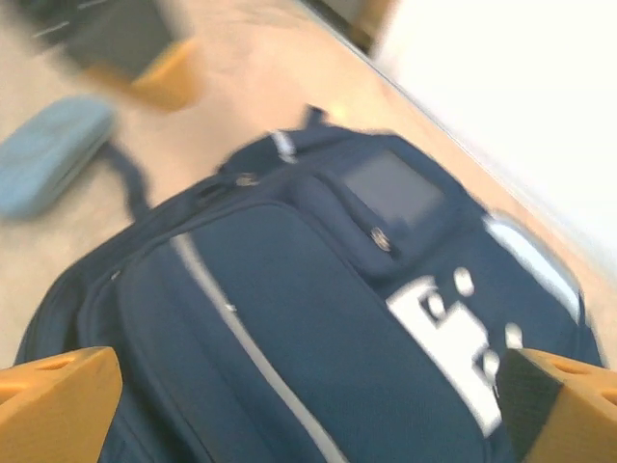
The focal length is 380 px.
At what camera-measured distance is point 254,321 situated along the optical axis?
236 mm

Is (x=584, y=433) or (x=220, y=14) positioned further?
(x=220, y=14)

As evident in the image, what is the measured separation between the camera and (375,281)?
0.287 metres

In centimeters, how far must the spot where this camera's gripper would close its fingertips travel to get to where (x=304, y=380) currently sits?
14.3

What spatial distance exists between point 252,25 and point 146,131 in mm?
298

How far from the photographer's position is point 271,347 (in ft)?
0.757

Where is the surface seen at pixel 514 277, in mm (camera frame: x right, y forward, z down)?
(173, 317, 40)

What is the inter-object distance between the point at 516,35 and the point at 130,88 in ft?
1.778

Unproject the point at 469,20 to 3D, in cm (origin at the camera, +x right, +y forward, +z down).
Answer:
(24.0, 56.0, -31.5)

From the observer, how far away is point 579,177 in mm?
528

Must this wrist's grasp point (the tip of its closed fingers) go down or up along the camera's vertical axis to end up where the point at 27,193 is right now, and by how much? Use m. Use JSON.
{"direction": "up", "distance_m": 0.066}

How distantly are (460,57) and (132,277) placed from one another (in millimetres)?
584

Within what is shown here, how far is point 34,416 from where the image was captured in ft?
0.218

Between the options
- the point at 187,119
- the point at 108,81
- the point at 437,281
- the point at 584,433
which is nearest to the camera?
the point at 584,433

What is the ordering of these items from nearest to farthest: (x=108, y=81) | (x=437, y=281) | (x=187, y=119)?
(x=108, y=81) < (x=437, y=281) < (x=187, y=119)

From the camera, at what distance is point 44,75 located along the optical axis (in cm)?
42.5

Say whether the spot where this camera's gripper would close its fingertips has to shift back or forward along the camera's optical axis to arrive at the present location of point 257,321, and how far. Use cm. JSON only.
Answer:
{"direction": "forward", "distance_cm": 14.3}

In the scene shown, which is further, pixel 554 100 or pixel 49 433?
pixel 554 100

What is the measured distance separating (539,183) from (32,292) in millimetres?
646

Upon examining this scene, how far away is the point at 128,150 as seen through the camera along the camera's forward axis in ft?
1.328

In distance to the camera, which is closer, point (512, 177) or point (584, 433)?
point (584, 433)

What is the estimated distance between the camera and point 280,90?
1.713 ft

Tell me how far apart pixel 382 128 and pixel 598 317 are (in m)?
0.364

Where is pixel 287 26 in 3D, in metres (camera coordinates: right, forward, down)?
(-0.039, 0.637, -0.347)

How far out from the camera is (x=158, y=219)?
290 millimetres

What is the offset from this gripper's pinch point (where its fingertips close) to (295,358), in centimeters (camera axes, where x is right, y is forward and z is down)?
(-1.0, 13.8, 4.3)

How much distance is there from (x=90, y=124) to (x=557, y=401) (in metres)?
0.426
